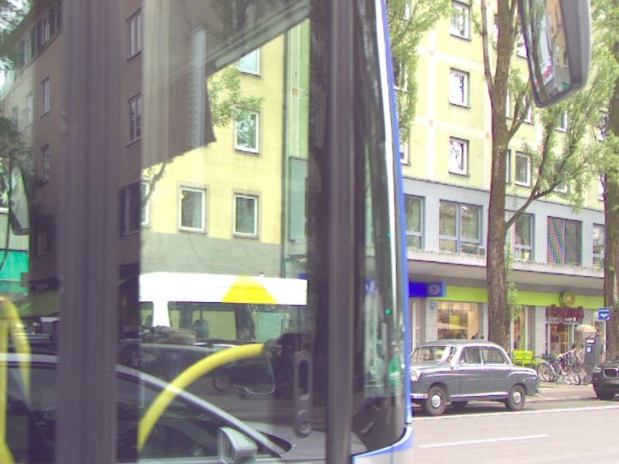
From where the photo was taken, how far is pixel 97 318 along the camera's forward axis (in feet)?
8.71

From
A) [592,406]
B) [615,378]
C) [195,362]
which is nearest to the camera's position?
[195,362]

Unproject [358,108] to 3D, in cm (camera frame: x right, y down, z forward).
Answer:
(12, -31, 201)

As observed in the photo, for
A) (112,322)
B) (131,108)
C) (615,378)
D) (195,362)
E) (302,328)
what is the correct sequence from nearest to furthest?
(195,362), (302,328), (131,108), (112,322), (615,378)

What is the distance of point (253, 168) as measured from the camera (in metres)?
1.82

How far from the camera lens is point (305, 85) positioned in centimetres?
200

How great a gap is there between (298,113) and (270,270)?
401 millimetres

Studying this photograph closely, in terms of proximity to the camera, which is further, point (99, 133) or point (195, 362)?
point (99, 133)

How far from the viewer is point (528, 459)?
909 cm

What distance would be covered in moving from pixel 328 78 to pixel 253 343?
0.72m

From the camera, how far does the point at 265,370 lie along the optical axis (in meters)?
1.69

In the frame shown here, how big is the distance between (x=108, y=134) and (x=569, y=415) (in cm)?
1381

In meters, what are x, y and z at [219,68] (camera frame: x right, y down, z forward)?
(-0.22, -0.36, 1.74)

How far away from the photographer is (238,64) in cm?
175

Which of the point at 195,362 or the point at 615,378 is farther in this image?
the point at 615,378

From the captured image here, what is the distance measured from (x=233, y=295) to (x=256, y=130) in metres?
0.40

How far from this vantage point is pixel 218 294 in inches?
64.1

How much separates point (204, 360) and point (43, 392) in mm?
895

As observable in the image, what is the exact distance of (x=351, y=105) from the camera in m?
2.10

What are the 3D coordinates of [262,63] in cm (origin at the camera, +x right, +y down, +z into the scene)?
(-12, -39, 184)

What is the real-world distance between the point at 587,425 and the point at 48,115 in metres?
12.0

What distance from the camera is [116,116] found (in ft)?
8.53

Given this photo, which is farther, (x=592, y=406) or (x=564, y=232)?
(x=564, y=232)
